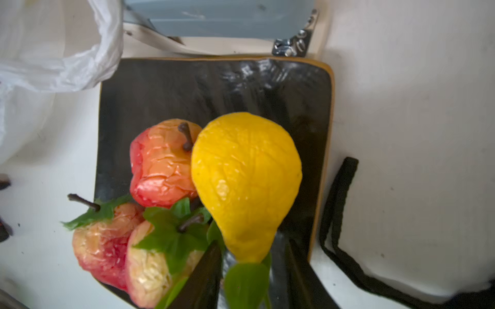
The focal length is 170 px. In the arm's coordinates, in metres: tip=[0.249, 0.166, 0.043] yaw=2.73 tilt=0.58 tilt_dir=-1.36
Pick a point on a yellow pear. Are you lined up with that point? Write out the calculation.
Yellow pear: pixel (246, 174)
Going straight down, the gripper lands at: (251, 249)
Error right in the picture ~ 0.008 m, ignoring height (the point only appears left of the landing spot because of the viewpoint)
Error up in the picture ~ 0.042 m
Picture right, in the arm's axes = (cos(yaw), sin(yaw)) = (cos(2.73), sin(2.73)) = (-0.916, 0.400)
Picture up, in the arm's axes = (-sin(yaw), cos(yaw)) = (-0.400, -0.916)
Move = error right * picture right + error up * picture up = 0.008 * (-0.916, 0.400) + 0.042 * (-0.400, -0.916) = (-0.024, -0.035) m
New position = tip + move = (0.249, 0.166) + (-0.024, -0.035) = (0.225, 0.131) m
Distance to move = sqrt((-0.024)**2 + (-0.035)**2) = 0.042 m
Lined up (within 0.02 m)? 0.042 >= 0.02, so no
